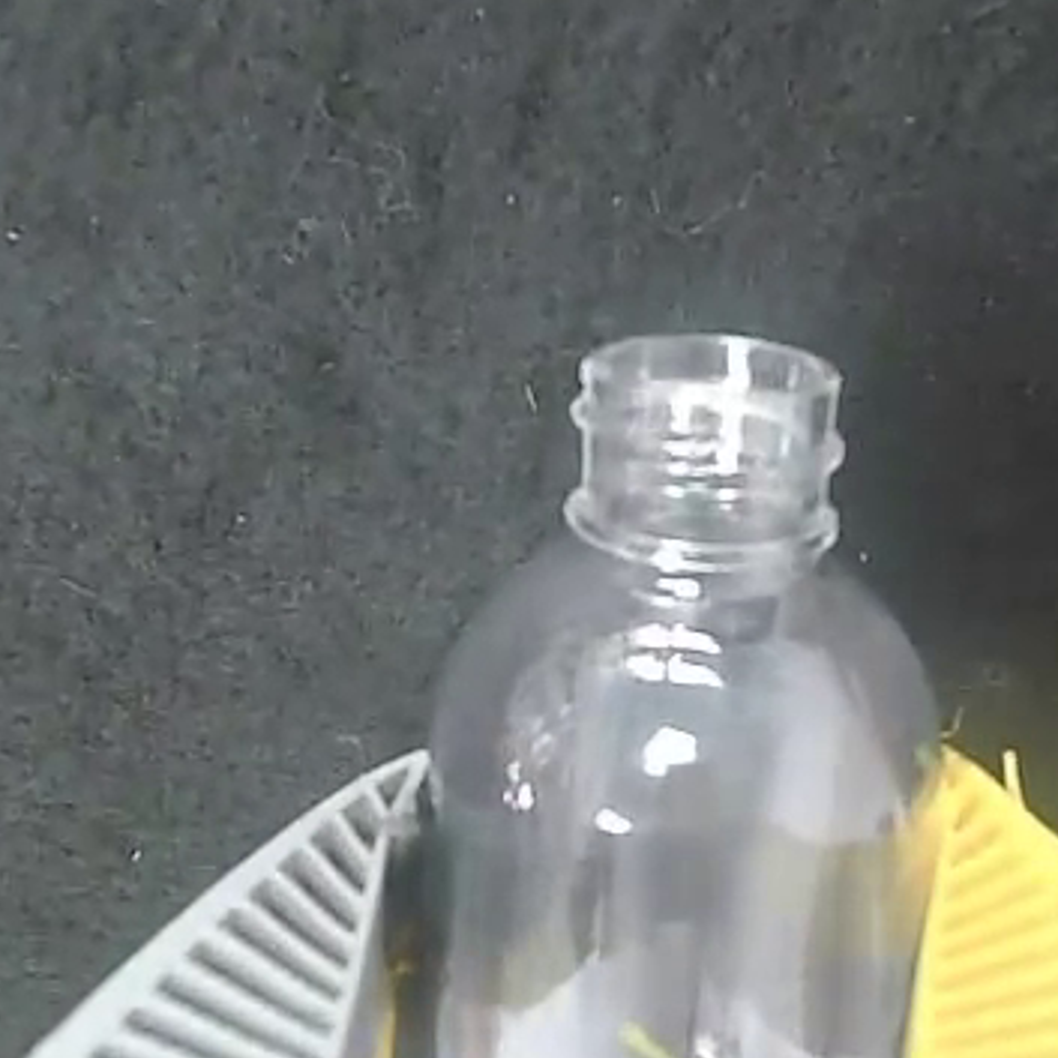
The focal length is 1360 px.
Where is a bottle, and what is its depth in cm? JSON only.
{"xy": [687, 723], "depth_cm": 10.4}
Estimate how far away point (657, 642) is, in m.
0.106
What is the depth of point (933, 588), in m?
0.168
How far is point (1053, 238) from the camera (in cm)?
15.3
